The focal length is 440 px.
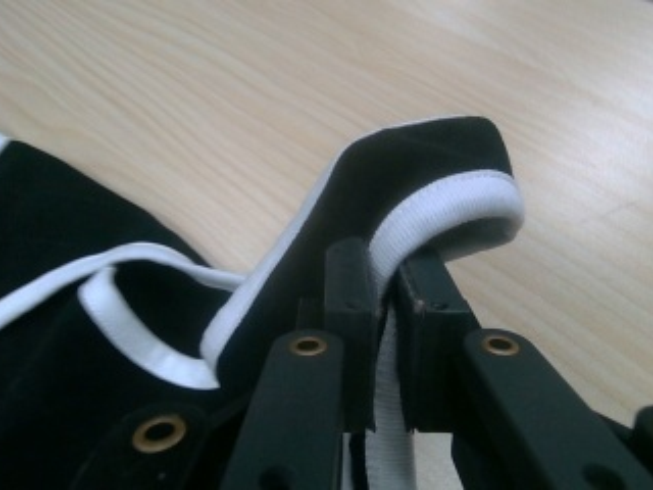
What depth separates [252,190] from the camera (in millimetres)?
211

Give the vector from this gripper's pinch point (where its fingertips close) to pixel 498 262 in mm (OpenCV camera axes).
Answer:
(61, -1, 71)

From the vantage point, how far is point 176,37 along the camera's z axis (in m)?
0.282

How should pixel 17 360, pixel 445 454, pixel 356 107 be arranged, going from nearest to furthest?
pixel 445 454, pixel 17 360, pixel 356 107

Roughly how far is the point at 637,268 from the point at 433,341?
14.9cm

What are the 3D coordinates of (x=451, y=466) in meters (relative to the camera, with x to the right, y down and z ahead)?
(0.039, 0.068, 0.135)

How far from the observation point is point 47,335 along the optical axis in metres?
0.160

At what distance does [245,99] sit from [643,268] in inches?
8.23

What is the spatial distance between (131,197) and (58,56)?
0.452 ft

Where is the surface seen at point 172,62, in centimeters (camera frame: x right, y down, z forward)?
(-9.3, -11.0, 26.9)

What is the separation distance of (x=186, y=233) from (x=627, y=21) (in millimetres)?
294

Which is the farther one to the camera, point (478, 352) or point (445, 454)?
point (445, 454)

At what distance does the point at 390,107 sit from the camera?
238mm

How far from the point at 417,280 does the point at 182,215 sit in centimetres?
14.7

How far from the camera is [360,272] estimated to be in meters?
0.087

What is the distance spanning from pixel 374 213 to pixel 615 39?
0.259m

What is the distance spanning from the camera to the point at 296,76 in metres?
0.256

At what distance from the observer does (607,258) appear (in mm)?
181

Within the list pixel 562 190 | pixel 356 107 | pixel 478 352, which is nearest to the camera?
pixel 478 352

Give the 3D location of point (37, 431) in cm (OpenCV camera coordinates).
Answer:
(-9.6, 6.2, 14.8)

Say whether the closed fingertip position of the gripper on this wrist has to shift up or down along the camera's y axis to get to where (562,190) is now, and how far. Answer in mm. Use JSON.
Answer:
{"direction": "up", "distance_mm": 34}

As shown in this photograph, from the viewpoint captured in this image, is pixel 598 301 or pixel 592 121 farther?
pixel 592 121

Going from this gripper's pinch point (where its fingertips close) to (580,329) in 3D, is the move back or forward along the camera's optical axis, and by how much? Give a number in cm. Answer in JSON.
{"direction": "forward", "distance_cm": 5.3}

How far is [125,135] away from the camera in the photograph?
236mm

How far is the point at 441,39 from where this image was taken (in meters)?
0.270

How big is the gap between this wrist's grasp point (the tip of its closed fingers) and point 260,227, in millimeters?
97
